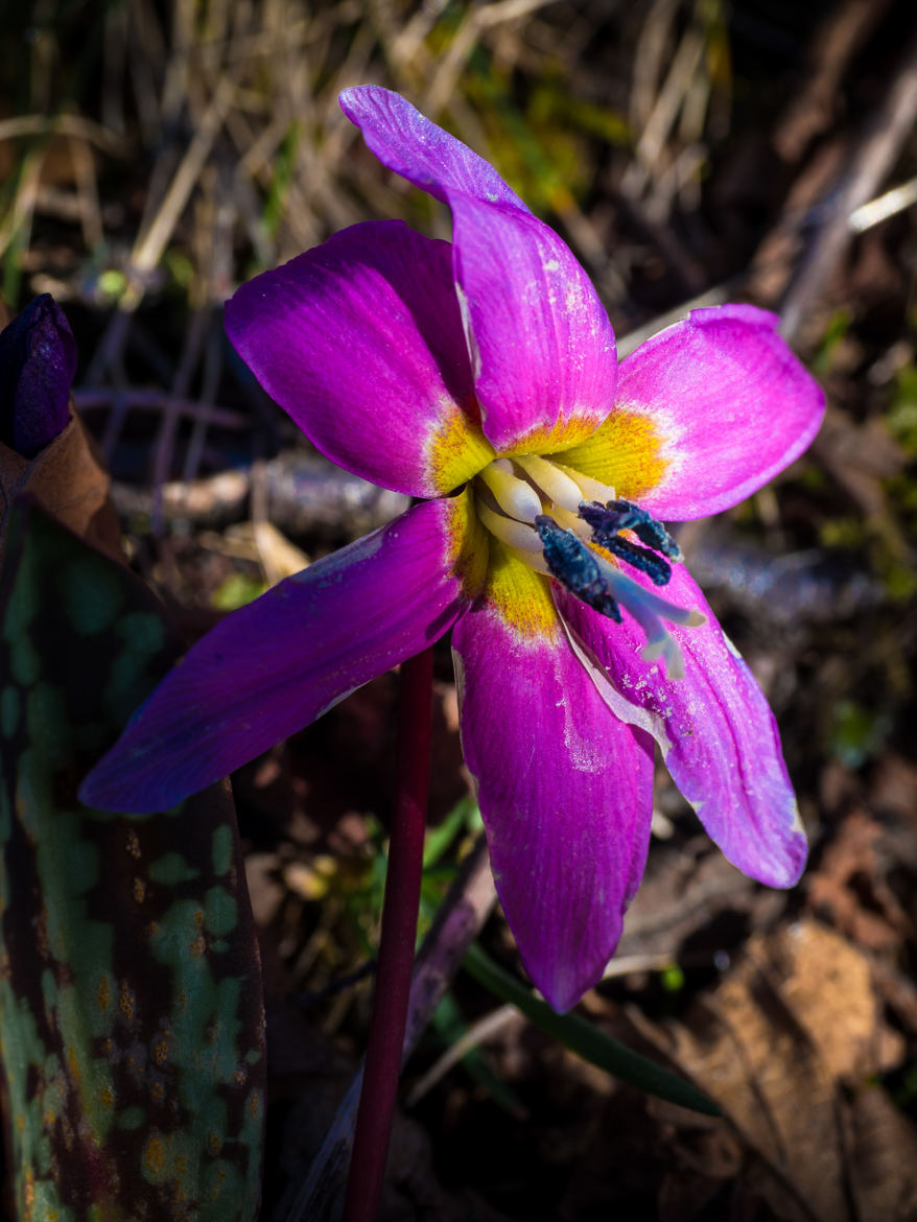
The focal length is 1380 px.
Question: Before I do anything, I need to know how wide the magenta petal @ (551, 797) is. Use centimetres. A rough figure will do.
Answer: Roughly 1 cm

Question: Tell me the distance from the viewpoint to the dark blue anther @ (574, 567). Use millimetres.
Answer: Roughly 85 mm

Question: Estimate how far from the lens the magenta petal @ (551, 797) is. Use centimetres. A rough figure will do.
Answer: Roughly 8 cm

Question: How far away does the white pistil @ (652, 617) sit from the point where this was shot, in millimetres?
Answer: Roughly 83 mm

